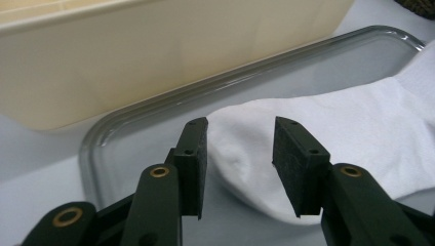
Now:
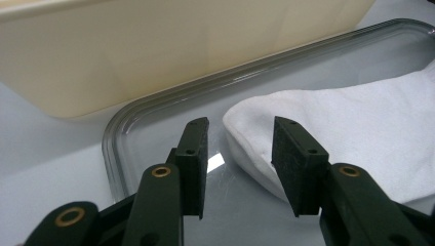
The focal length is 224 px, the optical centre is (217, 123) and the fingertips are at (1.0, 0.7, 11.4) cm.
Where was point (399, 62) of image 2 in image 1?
[373, 68]
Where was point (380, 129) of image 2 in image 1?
[350, 135]
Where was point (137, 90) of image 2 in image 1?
[115, 102]
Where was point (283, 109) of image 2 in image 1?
[256, 118]
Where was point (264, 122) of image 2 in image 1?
[237, 131]
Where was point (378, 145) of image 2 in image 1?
[348, 151]
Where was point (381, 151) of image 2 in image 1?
[351, 157]
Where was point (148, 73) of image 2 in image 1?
[123, 85]
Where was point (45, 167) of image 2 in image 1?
[22, 180]
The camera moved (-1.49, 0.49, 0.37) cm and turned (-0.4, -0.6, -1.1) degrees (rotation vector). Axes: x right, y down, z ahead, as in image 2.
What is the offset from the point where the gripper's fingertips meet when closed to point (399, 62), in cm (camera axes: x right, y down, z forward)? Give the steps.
In image 1: (373, 68)
Lens distortion: small
Without the rotation = (373, 68) rotated by (0.4, 0.6, 1.1) degrees = (378, 69)
Disparity in x = 378 - 399 = -21 px
Pixels from centre = 378 - 217 = 161 px
Depth = (focal length * move right - pixels from centre * move ahead) / disparity = (224 * (-1.49) - 161 * 0.37) / (-21) = (-333.76 - 59.57) / (-21) = -393.33 / (-21) = 18.7 cm
Right of the camera = (x - centre x) * depth / focal length = (399 - 217) * 18.7 / 224 = 15.2 cm
Down from the camera = (y - centre y) * depth / focal length = (62 - 123) * 18.7 / 224 = -5.1 cm
Offset = (right, down, depth) - fingertips = (15.2, -5.1, 18.7) - (1.0, 0.7, 11.4) = (14.2, -5.8, 7.3) cm
Between the fingers? no
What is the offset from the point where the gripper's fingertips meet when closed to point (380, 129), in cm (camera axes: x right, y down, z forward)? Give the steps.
In image 1: (350, 135)
Lens distortion: small
Without the rotation = (350, 135) rotated by (0.4, 0.6, 1.1) degrees = (353, 136)
Disparity in x = 353 - 380 = -27 px
Pixels from centre = 353 - 217 = 136 px
Depth = (focal length * move right - pixels from centre * move ahead) / disparity = (224 * (-1.49) - 136 * 0.37) / (-27) = (-333.76 - 50.32) / (-27) = -384.08 / (-27) = 14.2 cm
Right of the camera = (x - centre x) * depth / focal length = (380 - 217) * 14.2 / 224 = 10.3 cm
Down from the camera = (y - centre y) * depth / focal length = (129 - 123) * 14.2 / 224 = 0.4 cm
Offset = (right, down, depth) - fingertips = (10.3, 0.4, 14.2) - (1.0, 0.7, 11.4) = (9.3, -0.3, 2.8) cm
Between the fingers? no
